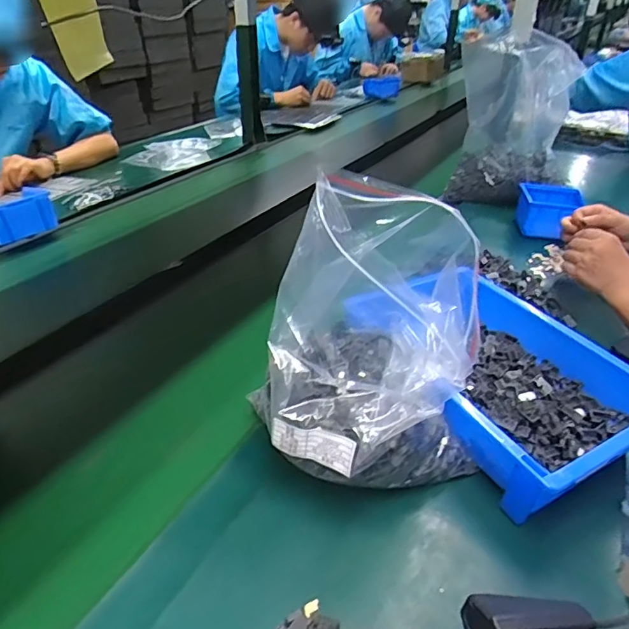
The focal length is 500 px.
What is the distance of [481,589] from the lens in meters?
0.398

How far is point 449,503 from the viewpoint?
469 mm

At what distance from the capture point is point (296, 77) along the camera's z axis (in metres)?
2.333

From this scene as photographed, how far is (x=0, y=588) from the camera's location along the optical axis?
0.387 m

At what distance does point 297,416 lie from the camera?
40.5 centimetres

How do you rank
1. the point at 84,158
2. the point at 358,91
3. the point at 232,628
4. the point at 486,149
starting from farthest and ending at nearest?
the point at 358,91, the point at 84,158, the point at 486,149, the point at 232,628

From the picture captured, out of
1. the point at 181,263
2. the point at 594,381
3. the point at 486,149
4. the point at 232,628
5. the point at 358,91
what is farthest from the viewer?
the point at 358,91

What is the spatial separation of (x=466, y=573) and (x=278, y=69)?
88.18 inches

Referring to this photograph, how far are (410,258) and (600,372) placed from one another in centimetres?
27.8

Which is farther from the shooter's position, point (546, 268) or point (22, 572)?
point (546, 268)

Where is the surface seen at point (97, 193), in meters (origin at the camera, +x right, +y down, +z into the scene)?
(-0.489, -0.272, 1.129)

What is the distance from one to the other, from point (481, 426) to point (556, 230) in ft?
1.997

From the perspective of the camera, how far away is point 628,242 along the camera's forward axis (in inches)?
32.50

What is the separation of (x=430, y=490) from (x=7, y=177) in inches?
45.47

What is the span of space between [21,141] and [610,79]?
5.299 feet

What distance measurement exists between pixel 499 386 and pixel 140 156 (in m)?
1.207

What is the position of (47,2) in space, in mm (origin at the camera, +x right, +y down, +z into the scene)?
(-465, -542, 870)

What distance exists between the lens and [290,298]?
412mm

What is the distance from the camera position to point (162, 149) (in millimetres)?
1384

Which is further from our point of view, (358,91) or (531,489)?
(358,91)

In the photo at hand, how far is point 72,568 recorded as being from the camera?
40.2cm

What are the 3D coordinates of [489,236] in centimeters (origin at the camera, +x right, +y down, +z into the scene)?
(38.7, -17.2, 110.3)
